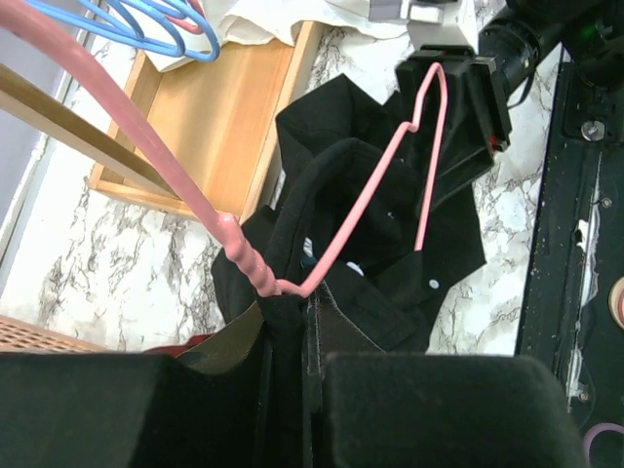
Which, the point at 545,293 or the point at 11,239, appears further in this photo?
the point at 11,239

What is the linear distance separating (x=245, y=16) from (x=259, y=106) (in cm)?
12.2

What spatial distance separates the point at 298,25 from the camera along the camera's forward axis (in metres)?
0.53

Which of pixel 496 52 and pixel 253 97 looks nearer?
pixel 496 52

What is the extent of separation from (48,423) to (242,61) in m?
0.61

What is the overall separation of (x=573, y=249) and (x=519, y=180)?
109 mm

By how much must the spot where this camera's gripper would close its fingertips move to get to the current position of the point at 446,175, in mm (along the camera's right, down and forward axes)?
(115, -71, 167)

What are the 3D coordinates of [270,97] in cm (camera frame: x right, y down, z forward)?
(-6.6, -20.7, 55.4)

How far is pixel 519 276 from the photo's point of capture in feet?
1.58

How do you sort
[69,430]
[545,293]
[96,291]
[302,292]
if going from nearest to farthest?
1. [69,430]
2. [302,292]
3. [545,293]
4. [96,291]

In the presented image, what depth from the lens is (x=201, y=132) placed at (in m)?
0.56

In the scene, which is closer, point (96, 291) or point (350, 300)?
point (350, 300)

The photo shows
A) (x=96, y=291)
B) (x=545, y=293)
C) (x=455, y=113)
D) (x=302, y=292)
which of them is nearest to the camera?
(x=302, y=292)

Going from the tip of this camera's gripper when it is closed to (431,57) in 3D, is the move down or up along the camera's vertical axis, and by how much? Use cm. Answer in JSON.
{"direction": "up", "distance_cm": 15.6}

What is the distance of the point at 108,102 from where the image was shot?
7.5cm

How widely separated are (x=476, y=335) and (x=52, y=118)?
1.609 feet

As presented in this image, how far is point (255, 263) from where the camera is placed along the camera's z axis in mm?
103

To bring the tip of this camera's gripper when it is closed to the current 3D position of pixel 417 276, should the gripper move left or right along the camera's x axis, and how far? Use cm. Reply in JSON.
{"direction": "right", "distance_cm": 6.5}

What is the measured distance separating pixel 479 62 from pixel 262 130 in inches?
13.32

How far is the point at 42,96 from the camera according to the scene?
27.4 cm

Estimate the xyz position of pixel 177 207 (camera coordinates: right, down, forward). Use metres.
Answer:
(-0.176, -0.041, 0.488)

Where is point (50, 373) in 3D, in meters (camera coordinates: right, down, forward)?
(-0.023, 0.012, 0.033)

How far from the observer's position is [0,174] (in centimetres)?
55.7

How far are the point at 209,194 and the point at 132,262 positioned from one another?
0.15 m

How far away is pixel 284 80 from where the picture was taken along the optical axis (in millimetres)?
556

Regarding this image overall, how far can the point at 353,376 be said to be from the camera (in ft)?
0.11

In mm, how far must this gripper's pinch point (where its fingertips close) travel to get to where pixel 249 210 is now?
342
